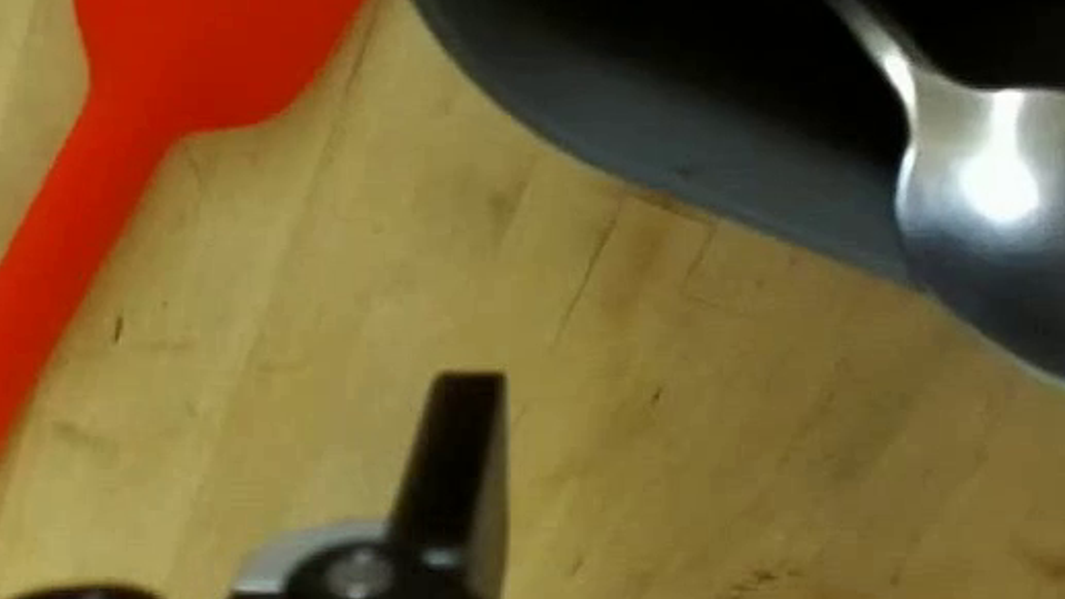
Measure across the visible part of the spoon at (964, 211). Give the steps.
True size ≈ 2.9 cm
Edge pixels: (921, 282), (1040, 89)
Size in the image = √((1040 − 921)² + (282 − 89)²) = 227 px
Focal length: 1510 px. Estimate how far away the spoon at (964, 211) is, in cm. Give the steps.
Distance from the camera = focal length × true size ÷ size in the image = 1510 × 2.9 ÷ 227 = 19.3 cm
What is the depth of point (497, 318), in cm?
37.6
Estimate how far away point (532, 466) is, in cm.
39.8
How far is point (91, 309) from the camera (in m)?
0.372
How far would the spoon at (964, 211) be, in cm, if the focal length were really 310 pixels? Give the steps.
Distance from the camera = focal length × true size ÷ size in the image = 310 × 2.9 ÷ 227 = 4.0 cm
